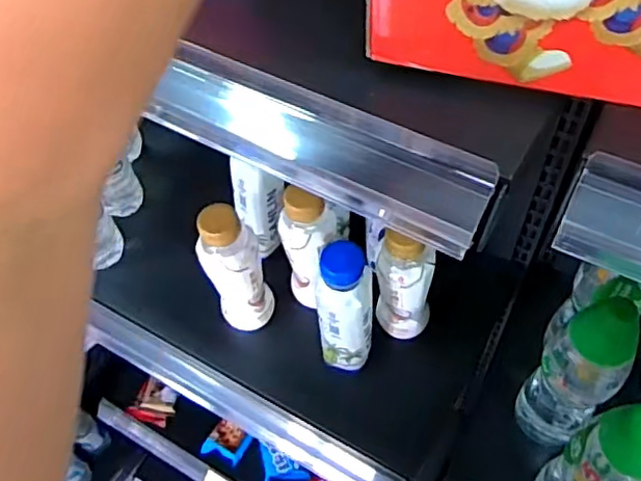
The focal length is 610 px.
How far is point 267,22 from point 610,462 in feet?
1.338

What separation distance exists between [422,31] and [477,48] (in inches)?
1.15

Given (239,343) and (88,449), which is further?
(88,449)

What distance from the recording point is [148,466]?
150.7 centimetres

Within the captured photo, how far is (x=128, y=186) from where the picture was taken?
31.48 inches

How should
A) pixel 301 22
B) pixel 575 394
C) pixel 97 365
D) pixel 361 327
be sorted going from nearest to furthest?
pixel 301 22
pixel 575 394
pixel 361 327
pixel 97 365

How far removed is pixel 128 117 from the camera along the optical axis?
0.203 m

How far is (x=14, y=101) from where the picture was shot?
0.560 ft

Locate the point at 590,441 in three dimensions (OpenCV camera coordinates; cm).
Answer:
(20.5, 15.2, 44.2)

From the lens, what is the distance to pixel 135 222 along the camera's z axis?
0.821 metres

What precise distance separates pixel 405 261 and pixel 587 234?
0.306 meters

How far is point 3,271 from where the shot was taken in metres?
0.184

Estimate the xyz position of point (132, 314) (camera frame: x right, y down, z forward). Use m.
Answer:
(-0.235, 0.093, 0.776)

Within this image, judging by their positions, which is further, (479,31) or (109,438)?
(109,438)

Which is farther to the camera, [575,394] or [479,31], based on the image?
[575,394]

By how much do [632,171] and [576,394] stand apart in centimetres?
30.2

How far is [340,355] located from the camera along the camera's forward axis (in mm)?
643

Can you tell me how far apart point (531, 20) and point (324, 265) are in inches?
11.82

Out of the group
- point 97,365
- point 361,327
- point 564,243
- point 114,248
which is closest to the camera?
point 564,243

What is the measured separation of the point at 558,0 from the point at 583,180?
83mm

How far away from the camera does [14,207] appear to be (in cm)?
18.2

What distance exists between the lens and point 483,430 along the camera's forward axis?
0.814 m

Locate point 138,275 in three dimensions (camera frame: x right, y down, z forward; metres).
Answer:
(-0.231, 0.046, 0.794)
